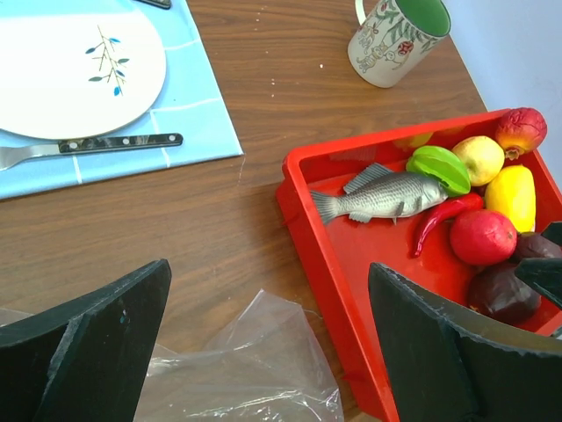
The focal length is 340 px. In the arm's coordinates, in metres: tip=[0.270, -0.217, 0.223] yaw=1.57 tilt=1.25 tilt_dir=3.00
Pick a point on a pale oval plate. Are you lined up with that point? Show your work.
Pale oval plate: at (81, 75)
Where the gripper would land if lowered straight down: (194, 314)
Gap right in the image ≈ -0.138 m
Gap up in the image ≈ 0.229 m
Image right, in the arm's axes = (cos(yaw), sin(yaw)) = (cos(1.57), sin(1.57)) = (0.001, 1.000)
Image up, in the arm's axes = (-sin(yaw), cos(yaw)) = (-1.000, 0.001)
Move = gap right × image right + gap up × image up = -0.138 × (0.001, 1.000) + 0.229 × (-1.000, 0.001) = (-0.229, -0.138) m
New position = tip + move = (0.270, -0.217) + (-0.229, -0.138) = (0.041, -0.355) m
Distance to move = √((-0.229)² + (-0.138)²) = 0.267 m
Lined up (within 0.02 m)? 0.267 ≥ 0.02, so no
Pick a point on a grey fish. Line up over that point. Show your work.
Grey fish: at (381, 192)
Where the gripper would land if lowered straight down: (194, 314)
Gap right in the image ≈ 0.208 m
Gap up in the image ≈ 0.149 m
Image right, in the arm's axes = (cos(yaw), sin(yaw)) = (cos(1.57), sin(1.57)) = (0.001, 1.000)
Image up, in the arm's axes = (-sin(yaw), cos(yaw)) = (-1.000, 0.001)
Move = gap right × image right + gap up × image up = 0.208 × (0.001, 1.000) + 0.149 × (-1.000, 0.001) = (-0.149, 0.208) m
New position = tip + move = (0.270, -0.217) + (-0.149, 0.208) = (0.121, -0.009) m
Distance to move = √((-0.149)² + 0.208²) = 0.256 m
Lined up already (within 0.02 m)? 0.256 ≥ 0.02, so no
